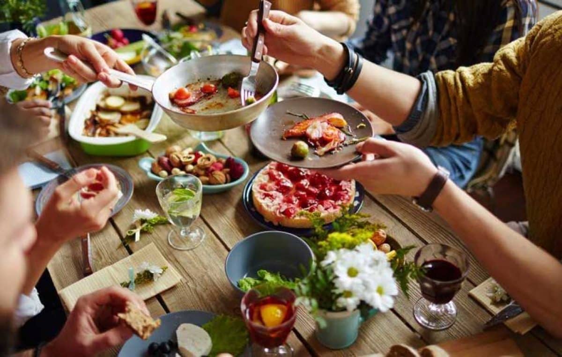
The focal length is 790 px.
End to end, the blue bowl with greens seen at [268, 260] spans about 0.17 m.
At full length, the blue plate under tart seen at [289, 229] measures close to 0.24 m.
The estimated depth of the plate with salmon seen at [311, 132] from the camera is 1.67 m.
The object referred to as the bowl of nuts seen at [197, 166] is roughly 0.25 m long.
